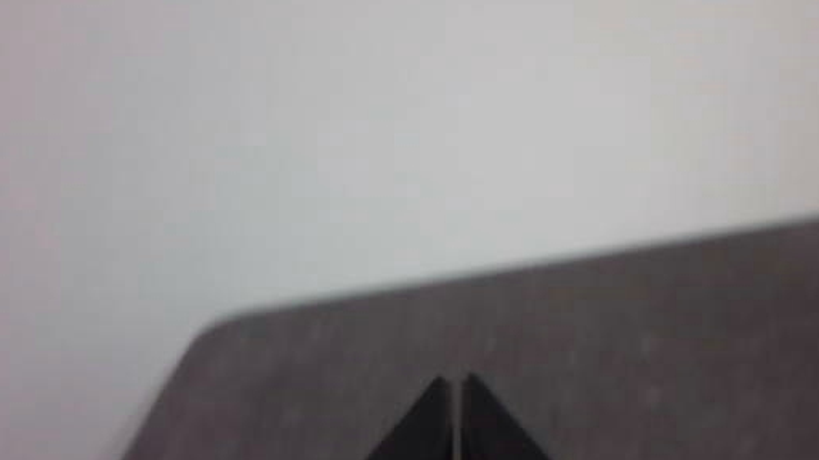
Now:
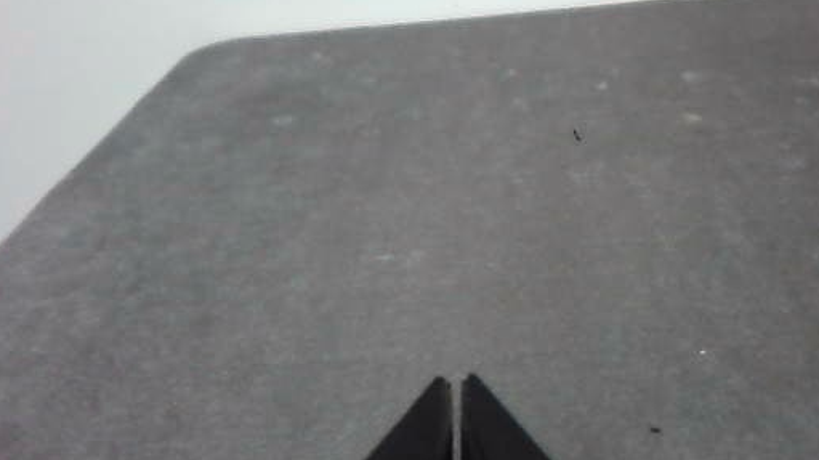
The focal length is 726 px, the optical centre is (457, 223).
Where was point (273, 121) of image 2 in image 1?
[281, 410]
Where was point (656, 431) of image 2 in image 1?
out of view
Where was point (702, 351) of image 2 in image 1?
out of view
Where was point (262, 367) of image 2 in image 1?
out of view
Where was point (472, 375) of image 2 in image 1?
on the gripper
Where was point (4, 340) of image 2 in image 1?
out of view
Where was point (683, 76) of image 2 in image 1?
[639, 343]
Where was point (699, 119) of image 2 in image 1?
[656, 398]
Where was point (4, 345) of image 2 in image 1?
out of view
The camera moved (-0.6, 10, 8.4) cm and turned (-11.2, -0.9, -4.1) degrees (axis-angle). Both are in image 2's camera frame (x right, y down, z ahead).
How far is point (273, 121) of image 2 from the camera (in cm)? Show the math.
In image 1: (281, 410)
Lens distortion: small
Without the rotation = (281, 410) rotated by (11.2, 0.9, 4.1) degrees = (290, 252)
Parallax in y = 252 - 121 = 131 px
Pixels from centre = 252 - 223 = 29 px
Depth = (focal length * move down - pixels from centre * move ahead) / parallax = (726 * 10 - 29 * 8.4) / 131 = (7260 - 243.6) / 131 = 7016.4 / 131 = 53.6 cm
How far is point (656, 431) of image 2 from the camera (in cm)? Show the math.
In image 1: out of view, so can't triangulate
Estimated depth: about 26.3 cm
